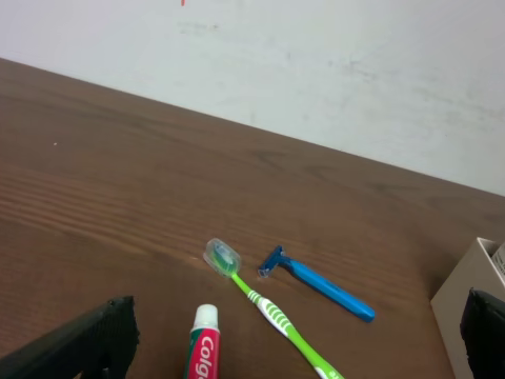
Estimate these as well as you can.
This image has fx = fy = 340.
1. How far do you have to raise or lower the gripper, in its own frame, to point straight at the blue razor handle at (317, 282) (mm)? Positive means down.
148
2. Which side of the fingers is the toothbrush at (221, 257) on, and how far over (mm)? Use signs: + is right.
-66
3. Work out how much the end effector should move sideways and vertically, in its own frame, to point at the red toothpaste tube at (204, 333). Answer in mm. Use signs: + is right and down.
[-62, 123]
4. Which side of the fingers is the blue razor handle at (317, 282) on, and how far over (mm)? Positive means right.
23
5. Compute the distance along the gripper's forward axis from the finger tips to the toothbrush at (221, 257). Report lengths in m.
0.185
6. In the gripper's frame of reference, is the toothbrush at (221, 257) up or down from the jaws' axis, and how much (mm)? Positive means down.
121
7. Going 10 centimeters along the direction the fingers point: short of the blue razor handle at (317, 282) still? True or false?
True
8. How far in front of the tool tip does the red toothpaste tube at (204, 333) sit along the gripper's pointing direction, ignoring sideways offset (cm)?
10.0
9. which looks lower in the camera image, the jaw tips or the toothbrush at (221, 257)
The jaw tips
